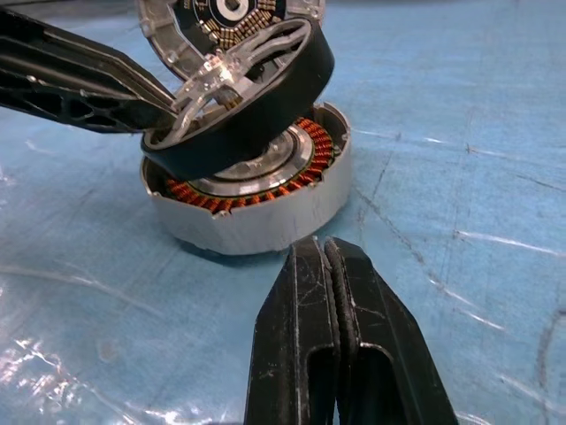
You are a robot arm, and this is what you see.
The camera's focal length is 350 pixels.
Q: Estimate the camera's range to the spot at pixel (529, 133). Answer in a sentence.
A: In this image, the depth of the spot at pixel (529, 133) is roughly 191mm.
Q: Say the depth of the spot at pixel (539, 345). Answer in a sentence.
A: Looking through the camera, the spot at pixel (539, 345) is about 112mm away.
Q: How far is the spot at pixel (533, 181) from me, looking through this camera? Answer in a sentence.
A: Relative to the camera, the spot at pixel (533, 181) sits at a depth of 165mm.
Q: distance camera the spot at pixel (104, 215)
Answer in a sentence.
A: The z-distance from the camera to the spot at pixel (104, 215) is 194mm.
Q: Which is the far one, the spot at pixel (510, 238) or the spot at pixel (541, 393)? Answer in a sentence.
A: Of the two, the spot at pixel (510, 238) and the spot at pixel (541, 393), the farther is the spot at pixel (510, 238).
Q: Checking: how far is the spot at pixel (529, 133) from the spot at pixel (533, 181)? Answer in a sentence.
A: A straight line from the spot at pixel (529, 133) to the spot at pixel (533, 181) would be 42mm long.
